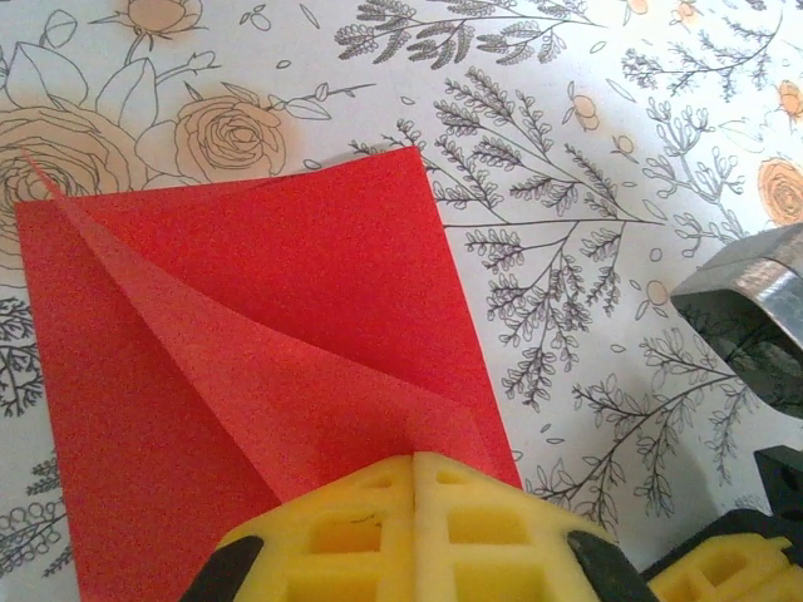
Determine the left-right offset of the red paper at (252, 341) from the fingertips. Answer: Left: 0.037 m
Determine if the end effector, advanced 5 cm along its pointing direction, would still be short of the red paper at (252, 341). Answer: No
